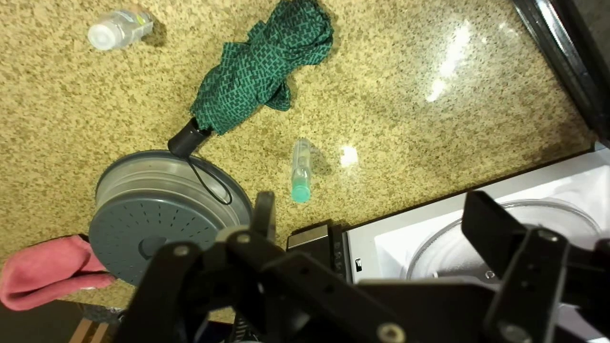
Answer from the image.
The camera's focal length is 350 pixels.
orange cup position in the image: Not in this picture.
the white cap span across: 30 millimetres.
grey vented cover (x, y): 129,233
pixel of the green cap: 301,193
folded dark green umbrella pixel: 261,71
